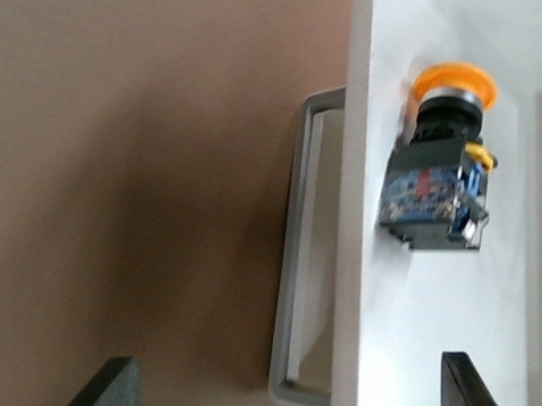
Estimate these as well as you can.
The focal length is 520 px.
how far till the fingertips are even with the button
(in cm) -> 5.3 cm
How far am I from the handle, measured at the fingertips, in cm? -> 30.8 cm
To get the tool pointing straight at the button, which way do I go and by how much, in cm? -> 5.7 cm to the right; 6.0 cm up
